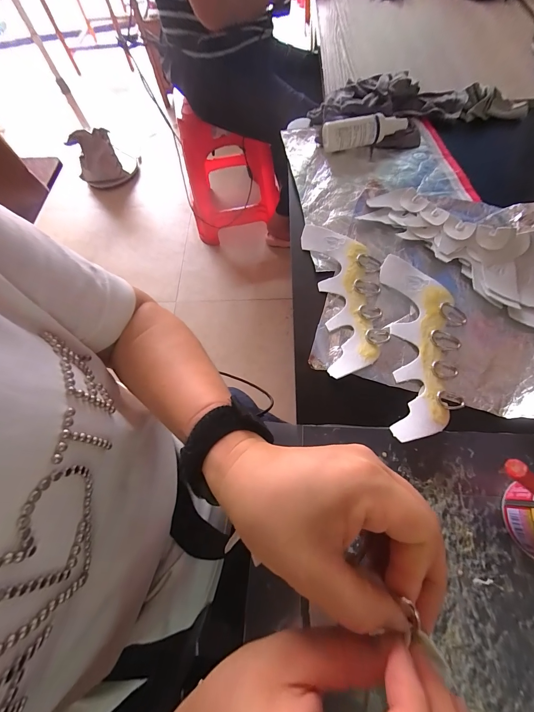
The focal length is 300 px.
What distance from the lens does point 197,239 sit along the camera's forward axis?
143.0 centimetres

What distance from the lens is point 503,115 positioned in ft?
1.529

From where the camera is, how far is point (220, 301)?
1274 mm

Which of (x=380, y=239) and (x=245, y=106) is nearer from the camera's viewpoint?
(x=380, y=239)

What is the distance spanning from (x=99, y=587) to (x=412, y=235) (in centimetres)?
45.8

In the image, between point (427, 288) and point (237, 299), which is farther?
point (237, 299)

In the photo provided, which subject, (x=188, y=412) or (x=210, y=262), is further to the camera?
(x=210, y=262)

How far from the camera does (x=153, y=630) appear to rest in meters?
0.283

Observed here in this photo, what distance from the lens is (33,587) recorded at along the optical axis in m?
0.152

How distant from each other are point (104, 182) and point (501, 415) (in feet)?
6.291

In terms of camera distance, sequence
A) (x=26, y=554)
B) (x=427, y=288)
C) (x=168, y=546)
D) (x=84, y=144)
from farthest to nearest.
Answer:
(x=84, y=144) → (x=427, y=288) → (x=168, y=546) → (x=26, y=554)

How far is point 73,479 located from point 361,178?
0.498m

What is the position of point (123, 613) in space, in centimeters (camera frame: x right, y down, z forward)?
(-10.8, 19.7, 24.3)

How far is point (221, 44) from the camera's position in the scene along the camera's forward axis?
770mm

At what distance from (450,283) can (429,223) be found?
87mm

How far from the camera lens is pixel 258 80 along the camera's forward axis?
0.890 m

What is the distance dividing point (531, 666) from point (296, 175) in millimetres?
563

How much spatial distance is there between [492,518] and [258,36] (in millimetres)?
1221

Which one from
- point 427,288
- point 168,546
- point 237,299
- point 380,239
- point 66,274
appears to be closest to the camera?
point 66,274

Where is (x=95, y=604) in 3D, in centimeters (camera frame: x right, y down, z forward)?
(-11.0, 16.0, 20.5)

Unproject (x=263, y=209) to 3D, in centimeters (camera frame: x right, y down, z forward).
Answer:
(-0.8, -63.1, 125.5)

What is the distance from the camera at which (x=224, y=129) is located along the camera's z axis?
3.298 ft

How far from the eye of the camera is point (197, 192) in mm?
1218
